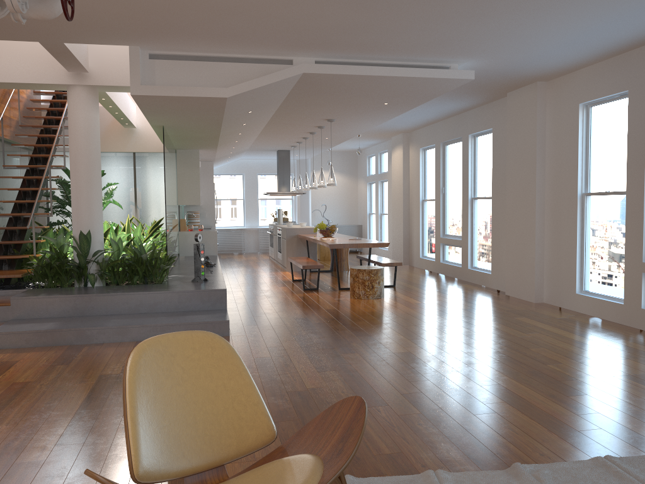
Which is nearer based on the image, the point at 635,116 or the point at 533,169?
the point at 635,116

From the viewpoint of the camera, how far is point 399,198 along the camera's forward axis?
38.4ft

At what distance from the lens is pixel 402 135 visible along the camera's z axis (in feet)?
37.4

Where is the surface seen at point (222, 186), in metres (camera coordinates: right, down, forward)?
(-2.72, -1.52, 15.22)

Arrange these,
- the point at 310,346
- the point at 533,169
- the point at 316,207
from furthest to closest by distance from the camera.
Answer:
the point at 316,207 > the point at 533,169 > the point at 310,346

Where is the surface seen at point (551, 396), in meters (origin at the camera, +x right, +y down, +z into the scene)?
(1.46, 0.98, 3.56)

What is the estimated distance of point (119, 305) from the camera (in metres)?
5.69

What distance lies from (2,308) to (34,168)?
122 inches

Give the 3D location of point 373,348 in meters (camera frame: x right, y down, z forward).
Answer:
(0.44, 0.92, 4.82)

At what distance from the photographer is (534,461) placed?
265cm

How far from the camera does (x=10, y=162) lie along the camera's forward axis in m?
8.61

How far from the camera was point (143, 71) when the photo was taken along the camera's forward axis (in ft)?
17.2

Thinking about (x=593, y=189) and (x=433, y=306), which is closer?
(x=593, y=189)

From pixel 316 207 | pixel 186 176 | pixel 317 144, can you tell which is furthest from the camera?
pixel 316 207

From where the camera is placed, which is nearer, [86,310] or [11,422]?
[11,422]

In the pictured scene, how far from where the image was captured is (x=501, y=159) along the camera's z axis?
7.86 m

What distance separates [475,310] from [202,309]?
310cm

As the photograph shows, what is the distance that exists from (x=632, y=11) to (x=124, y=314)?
207 inches

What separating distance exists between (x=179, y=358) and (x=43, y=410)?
71.6 inches

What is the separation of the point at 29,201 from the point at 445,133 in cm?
654

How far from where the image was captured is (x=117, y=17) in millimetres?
4345

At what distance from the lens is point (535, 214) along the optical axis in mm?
6882

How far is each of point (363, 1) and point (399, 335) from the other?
2.93 metres
